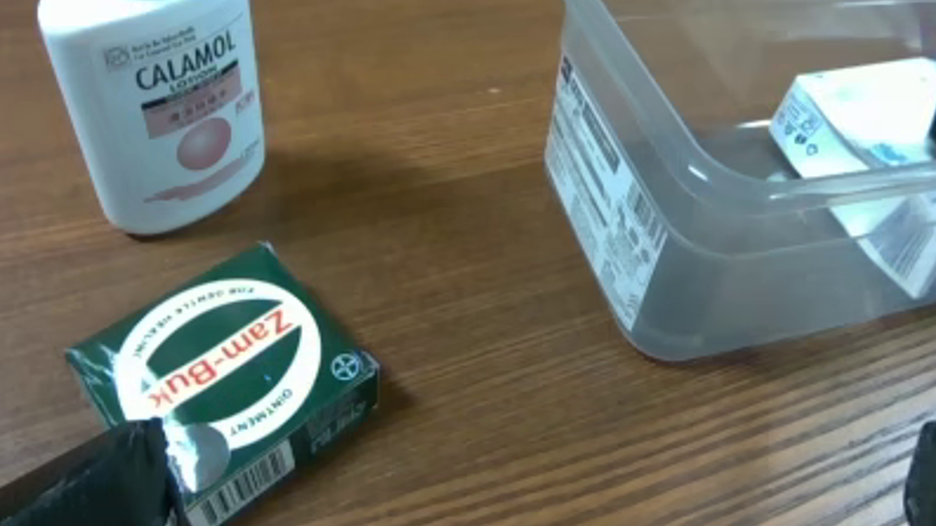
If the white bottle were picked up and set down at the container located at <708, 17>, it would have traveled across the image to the right.
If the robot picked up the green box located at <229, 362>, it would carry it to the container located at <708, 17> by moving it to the right in the frame.
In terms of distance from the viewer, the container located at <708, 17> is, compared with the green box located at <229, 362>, farther.
